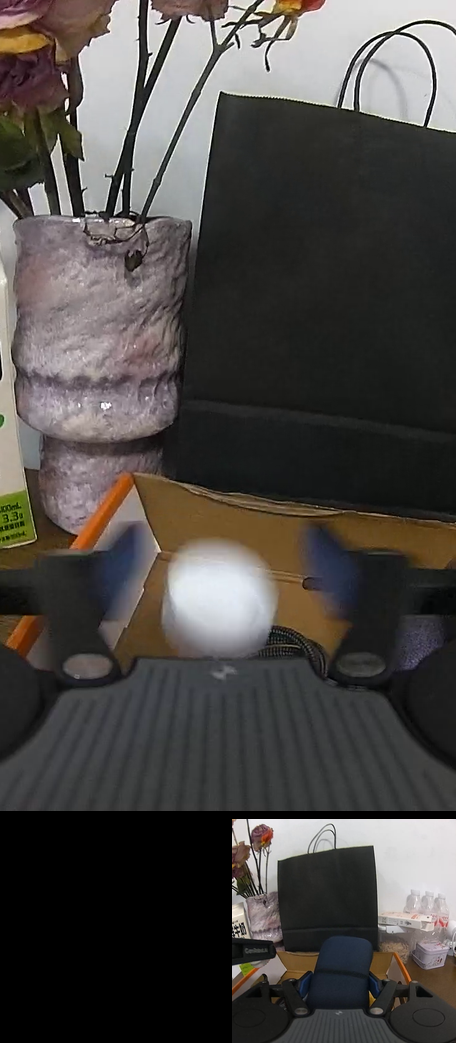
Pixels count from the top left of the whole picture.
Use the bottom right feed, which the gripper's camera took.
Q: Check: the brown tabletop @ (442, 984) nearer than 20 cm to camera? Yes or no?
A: no
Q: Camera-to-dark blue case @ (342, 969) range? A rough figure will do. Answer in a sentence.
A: The camera is 11 cm from the dark blue case @ (342, 969).
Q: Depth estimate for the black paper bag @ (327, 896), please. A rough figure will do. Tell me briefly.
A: Maybe 29 cm.
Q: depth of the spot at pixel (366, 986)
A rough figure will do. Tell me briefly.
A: 10 cm.
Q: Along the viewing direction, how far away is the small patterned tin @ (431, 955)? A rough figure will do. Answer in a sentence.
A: The depth is 30 cm.
